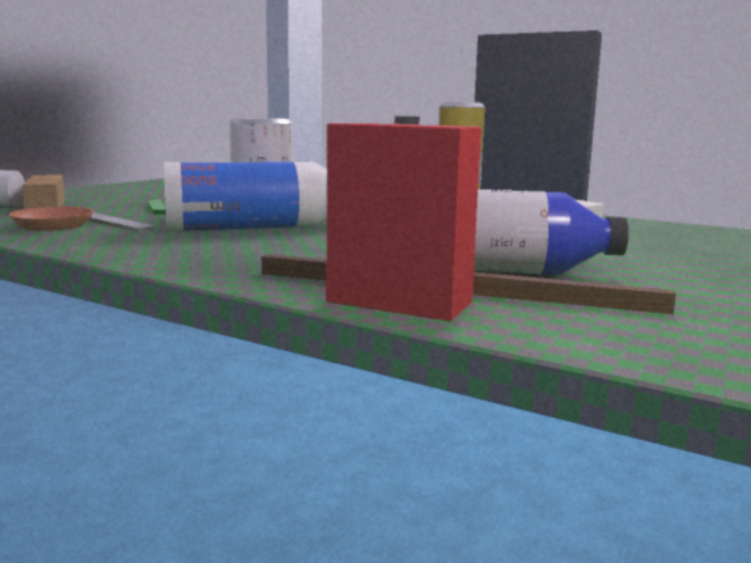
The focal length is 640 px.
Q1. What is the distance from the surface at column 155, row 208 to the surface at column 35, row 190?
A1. 129 mm.

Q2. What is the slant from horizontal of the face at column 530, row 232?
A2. 79 degrees.

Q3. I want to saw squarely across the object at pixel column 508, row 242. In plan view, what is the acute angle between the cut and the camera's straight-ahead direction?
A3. 7 degrees.

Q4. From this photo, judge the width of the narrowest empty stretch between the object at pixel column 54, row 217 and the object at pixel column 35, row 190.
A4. 51 mm.

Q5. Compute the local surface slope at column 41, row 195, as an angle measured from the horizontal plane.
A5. 90 degrees.

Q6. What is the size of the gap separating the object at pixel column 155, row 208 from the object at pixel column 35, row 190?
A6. 98 mm.

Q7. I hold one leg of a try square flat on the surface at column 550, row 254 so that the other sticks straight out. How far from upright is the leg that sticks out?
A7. 70 degrees.

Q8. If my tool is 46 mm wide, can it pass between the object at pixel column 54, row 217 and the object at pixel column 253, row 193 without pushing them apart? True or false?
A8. True.

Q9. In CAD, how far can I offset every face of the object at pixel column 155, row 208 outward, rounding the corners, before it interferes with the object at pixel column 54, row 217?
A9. 71 mm.

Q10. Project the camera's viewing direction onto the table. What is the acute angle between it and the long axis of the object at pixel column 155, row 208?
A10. 23 degrees.

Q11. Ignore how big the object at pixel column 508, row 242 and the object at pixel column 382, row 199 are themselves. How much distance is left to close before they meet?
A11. 47 mm.

